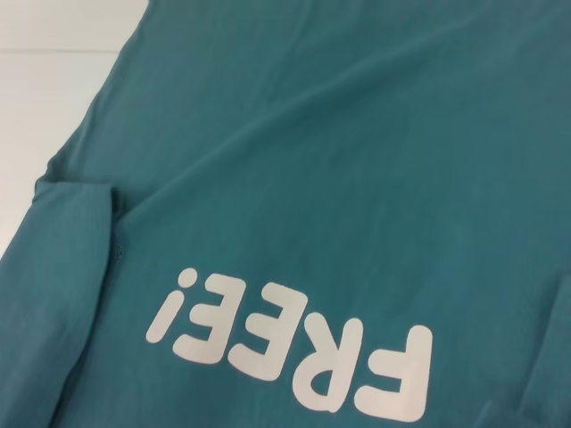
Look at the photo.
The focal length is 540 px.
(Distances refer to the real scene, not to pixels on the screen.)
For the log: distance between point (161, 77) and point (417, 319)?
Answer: They're about 309 millimetres apart.
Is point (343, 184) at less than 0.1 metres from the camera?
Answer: No.
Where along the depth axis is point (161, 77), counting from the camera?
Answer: Approximately 468 millimetres.
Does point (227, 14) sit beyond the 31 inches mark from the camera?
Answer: No.
